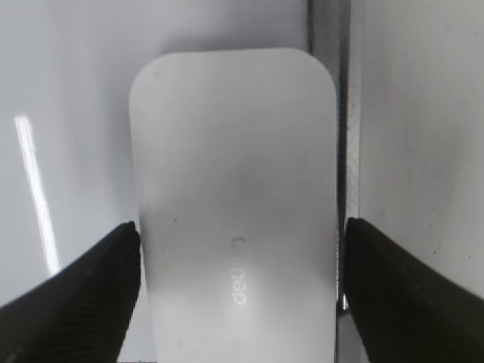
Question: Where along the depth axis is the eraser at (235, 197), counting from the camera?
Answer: 120 millimeters

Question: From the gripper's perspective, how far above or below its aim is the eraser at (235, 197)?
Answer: 15 millimeters up

